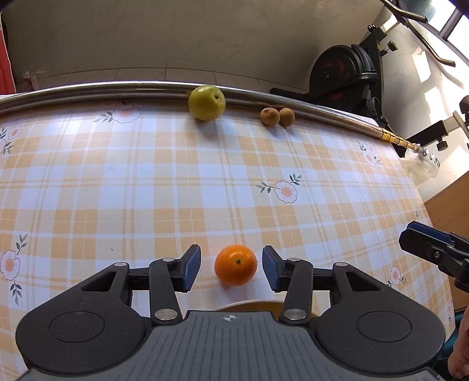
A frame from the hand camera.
Input: Ranking the objects by how close they appear to the image's bottom edge, closest first, does the yellow-green fruit at (207,103) rank above the glossy round orange at (236,262)?
Output: No
Input: Suppose the image is mirrored top-to-bottom; is the glossy round orange at (236,262) then positioned lower in it than the small brown round fruit at (269,115)?
Output: No
Input: Towing the yellow-green fruit at (207,103) and the glossy round orange at (236,262) away from the lens together, is the yellow-green fruit at (207,103) the trailing one?
Output: No
Input: Using a heat-style depth colormap where near is light and far is dark, would the small brown round fruit at (269,115) or the glossy round orange at (236,262) be the darker patch? Answer the glossy round orange at (236,262) or the small brown round fruit at (269,115).
Output: The small brown round fruit
